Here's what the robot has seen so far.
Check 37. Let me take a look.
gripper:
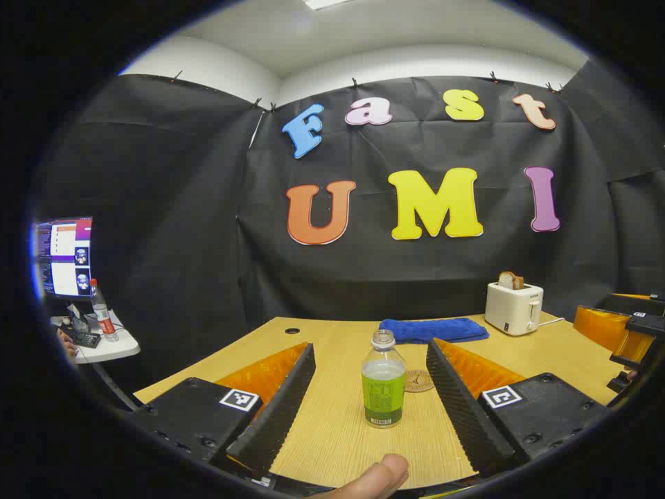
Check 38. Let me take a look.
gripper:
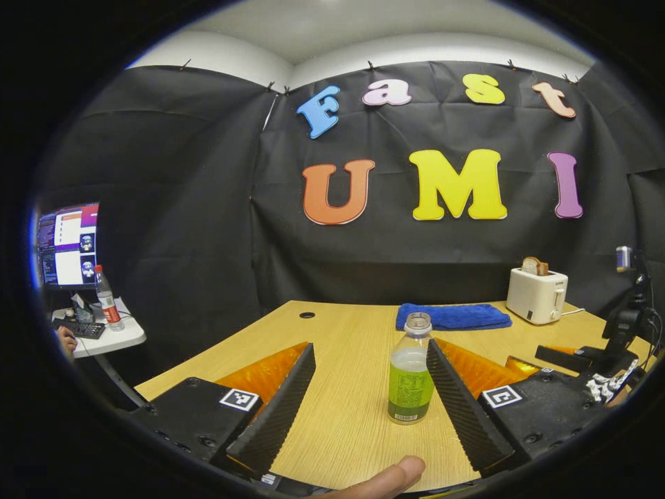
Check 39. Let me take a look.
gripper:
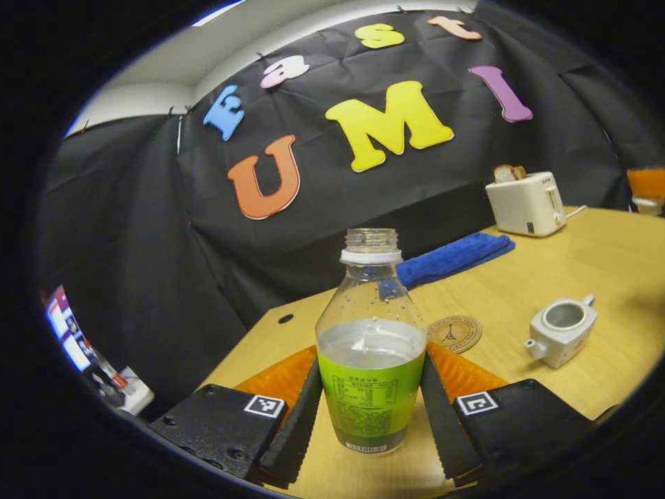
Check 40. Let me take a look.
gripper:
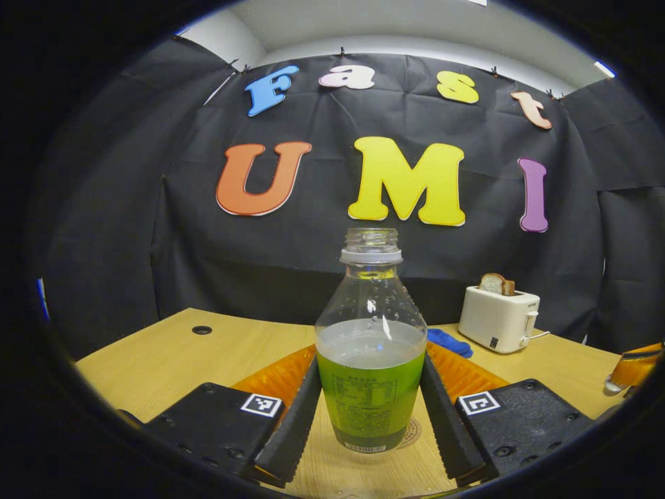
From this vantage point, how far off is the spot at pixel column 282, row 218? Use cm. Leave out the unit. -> 54.0
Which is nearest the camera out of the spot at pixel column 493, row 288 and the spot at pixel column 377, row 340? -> spot at pixel column 377, row 340
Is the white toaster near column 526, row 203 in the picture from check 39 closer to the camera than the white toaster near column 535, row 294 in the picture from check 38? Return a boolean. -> true
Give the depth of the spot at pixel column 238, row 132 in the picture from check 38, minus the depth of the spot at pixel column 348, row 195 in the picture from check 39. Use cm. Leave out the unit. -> 23.8
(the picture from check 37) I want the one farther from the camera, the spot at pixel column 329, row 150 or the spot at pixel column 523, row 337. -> spot at pixel column 329, row 150
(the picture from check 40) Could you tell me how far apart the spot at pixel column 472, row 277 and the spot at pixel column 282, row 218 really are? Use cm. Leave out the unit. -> 53.4
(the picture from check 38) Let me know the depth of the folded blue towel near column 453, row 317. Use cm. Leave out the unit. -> 47.7
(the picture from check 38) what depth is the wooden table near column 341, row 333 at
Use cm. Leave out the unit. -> 50.8
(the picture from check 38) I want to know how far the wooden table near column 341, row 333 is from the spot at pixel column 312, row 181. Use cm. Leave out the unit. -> 59.6
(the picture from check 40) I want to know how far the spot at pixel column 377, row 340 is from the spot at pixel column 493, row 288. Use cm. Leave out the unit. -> 47.7
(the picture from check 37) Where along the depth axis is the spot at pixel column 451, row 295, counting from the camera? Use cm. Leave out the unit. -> 63.7
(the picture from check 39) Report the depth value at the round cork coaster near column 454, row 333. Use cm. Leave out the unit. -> 21.6
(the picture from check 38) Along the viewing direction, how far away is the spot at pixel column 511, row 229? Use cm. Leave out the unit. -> 53.4
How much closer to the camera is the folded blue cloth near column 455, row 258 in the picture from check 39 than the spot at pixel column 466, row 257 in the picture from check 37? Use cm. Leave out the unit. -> 22.2
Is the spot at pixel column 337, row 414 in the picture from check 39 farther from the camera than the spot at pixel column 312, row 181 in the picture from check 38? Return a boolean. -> false
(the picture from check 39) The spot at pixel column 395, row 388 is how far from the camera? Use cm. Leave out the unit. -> 8.7
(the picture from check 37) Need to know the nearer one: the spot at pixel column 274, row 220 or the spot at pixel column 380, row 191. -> spot at pixel column 380, row 191
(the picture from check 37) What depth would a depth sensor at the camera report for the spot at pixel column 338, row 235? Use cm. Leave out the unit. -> 76.2
